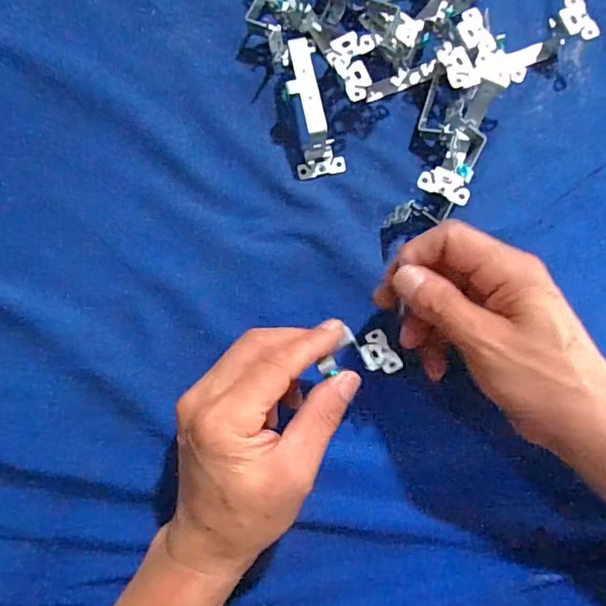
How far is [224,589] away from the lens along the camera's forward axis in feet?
0.875

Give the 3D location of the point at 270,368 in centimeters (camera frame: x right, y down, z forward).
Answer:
(-1.6, 3.3, 26.1)

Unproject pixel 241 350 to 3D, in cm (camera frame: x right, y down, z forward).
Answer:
(-3.3, 2.6, 27.8)

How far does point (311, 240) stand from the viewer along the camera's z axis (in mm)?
350

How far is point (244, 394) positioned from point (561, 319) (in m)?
0.159

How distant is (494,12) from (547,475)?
0.320 m

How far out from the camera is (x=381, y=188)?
0.357 metres

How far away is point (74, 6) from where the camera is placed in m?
0.396

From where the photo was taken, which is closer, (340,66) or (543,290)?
(543,290)

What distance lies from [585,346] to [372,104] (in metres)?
0.220

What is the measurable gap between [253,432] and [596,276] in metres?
0.255

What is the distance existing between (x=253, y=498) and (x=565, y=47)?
37.0 centimetres

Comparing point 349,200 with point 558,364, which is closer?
point 558,364

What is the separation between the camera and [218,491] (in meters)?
0.249

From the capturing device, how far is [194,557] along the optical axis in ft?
0.865

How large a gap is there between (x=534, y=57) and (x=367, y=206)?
167 mm

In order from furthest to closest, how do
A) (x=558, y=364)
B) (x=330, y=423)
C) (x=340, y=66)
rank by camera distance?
1. (x=340, y=66)
2. (x=330, y=423)
3. (x=558, y=364)

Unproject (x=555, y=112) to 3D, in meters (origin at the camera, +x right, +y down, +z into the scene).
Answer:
(0.178, -0.134, 0.364)

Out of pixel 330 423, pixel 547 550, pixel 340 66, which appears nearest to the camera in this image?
pixel 330 423

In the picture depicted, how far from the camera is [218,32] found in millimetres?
382

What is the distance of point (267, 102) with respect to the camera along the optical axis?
371 millimetres

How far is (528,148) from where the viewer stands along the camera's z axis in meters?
0.359

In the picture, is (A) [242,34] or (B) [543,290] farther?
(A) [242,34]
